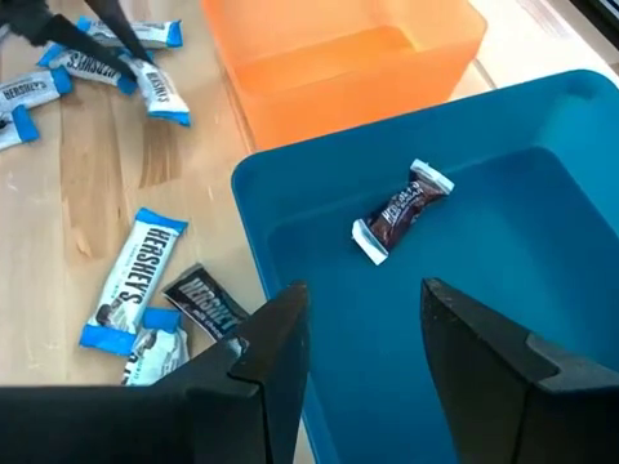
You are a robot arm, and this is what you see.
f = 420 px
I'd like the distance from the camera to the point at 172,391. (in millimeters)
36 mm
Is the camera more than 120 mm away from the teal tray at pixel 596,208?
yes
how far is it the point at 442,206 to the point at 147,338
(in millimeters)
210 mm
